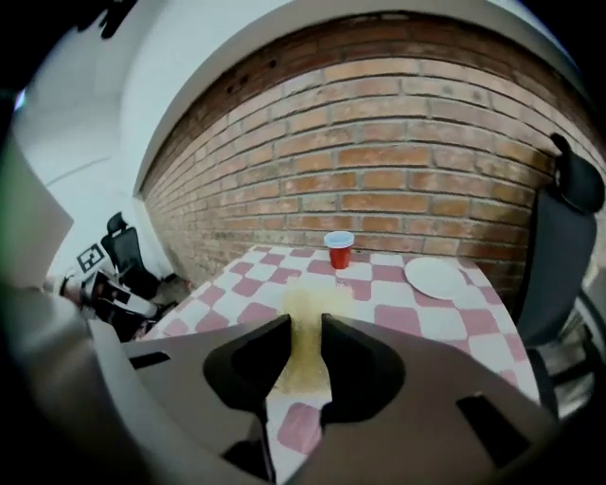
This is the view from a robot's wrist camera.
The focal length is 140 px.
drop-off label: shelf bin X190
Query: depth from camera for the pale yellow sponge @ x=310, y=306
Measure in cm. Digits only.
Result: 11.9
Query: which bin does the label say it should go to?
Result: Bin X190
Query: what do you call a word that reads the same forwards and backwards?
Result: It's called a palindrome.
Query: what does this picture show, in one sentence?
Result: A wide-angle view from a gripper over a checkered tabletop with a red cup and a white plate, in front of a brick wall.
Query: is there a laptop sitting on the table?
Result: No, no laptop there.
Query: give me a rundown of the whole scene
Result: A gripper is reaching over a table with a pink and white checkered cloth, with something pale yellow between its fingers. A red cup with a light blue and white top and a white plate are on the table. Behind it is a brick wall, with black office chairs off to the sides.
